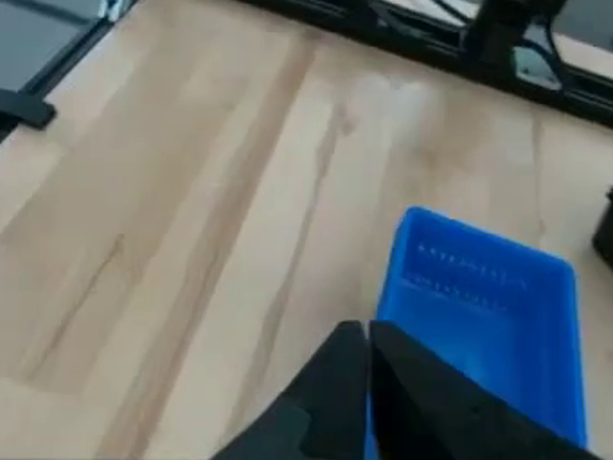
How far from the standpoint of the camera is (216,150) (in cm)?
46.6

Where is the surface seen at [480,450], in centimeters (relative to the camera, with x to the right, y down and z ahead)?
(1.8, 2.3, 6.0)

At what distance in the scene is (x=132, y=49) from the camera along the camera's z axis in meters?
0.530

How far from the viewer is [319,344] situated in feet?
1.207

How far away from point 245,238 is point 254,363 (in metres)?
0.099

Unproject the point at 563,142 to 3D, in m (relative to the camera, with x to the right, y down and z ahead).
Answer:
(0.260, -0.088, 0.587)

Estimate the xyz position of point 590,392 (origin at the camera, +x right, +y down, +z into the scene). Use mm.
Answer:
(193, 111, 390)

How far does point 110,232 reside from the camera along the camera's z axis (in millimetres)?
389

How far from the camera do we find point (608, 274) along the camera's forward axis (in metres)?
0.474

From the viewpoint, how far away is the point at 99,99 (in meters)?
0.474

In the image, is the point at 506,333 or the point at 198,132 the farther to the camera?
the point at 198,132

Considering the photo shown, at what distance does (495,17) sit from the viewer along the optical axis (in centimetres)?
58.3

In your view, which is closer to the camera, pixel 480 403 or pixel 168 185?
pixel 480 403

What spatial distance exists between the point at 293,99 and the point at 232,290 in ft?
0.729

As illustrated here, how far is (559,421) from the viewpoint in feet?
0.988

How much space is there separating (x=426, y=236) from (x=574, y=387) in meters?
0.124

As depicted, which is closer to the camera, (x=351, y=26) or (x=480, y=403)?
(x=480, y=403)

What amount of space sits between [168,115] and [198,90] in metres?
0.046

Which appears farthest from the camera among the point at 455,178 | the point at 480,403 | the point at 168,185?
the point at 455,178

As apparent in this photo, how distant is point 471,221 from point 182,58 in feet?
0.975

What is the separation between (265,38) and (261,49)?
0.074 ft

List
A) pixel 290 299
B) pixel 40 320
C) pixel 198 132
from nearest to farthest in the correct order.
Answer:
pixel 40 320 → pixel 290 299 → pixel 198 132

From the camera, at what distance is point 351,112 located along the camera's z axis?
54.0 cm
